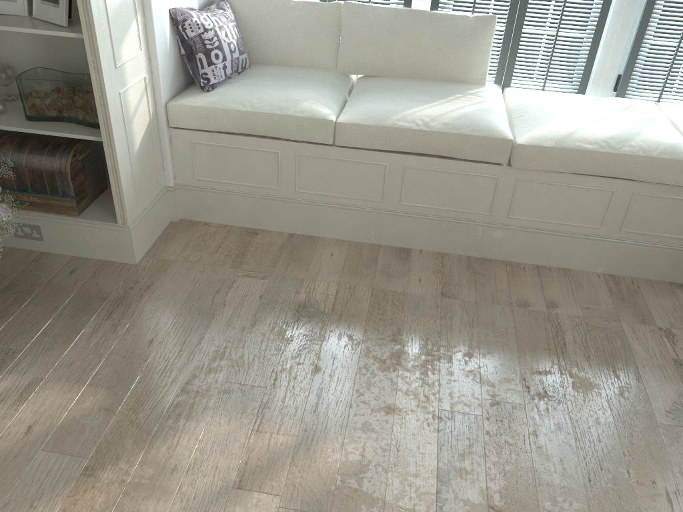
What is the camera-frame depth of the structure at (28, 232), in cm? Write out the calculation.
Opposite edges: (13, 234), (43, 238)
Real size across the view ≈ 13.5 cm
Apparent size = √((43 − 13)² + (238 − 234)²) = 30 px
Focal length ≈ 590 px
Depth = focal length × real size / apparent size = 590 × 13.5 / 30 = 265.5 cm
